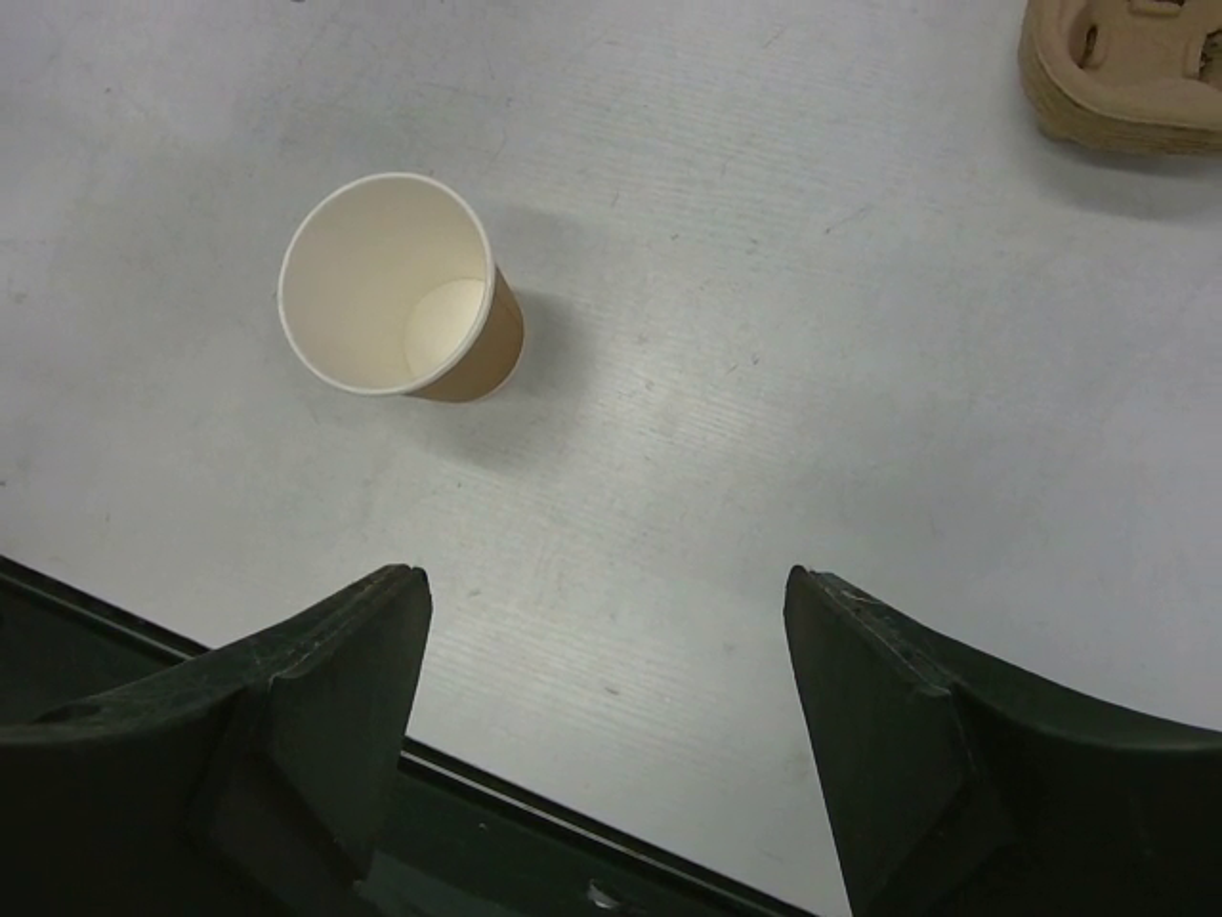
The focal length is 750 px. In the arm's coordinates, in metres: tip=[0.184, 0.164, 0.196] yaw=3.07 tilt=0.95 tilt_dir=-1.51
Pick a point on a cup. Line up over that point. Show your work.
Cup: pixel (396, 300)
Spot straight below the gripper: (677, 528)
Offset right in the picture: about -0.134 m
Offset up in the picture: about 0.108 m
Picture right, in the arm's axes = (cos(yaw), sin(yaw)) = (cos(3.07), sin(3.07)) = (-0.997, 0.072)
Picture up, in the arm's axes = (-sin(yaw), cos(yaw)) = (-0.072, -0.997)
Move = offset right * picture right + offset up * picture up = -0.134 * (-0.997, 0.072) + 0.108 * (-0.072, -0.997) = (0.126, -0.117) m
Target = tip + move = (0.184, 0.164) + (0.126, -0.117) = (0.310, 0.047) m
Distance to move = sqrt(0.126^2 + (-0.117)^2) = 0.172 m
Lined up before moving (within 0.02 m)? 0.172 >= 0.02, so no
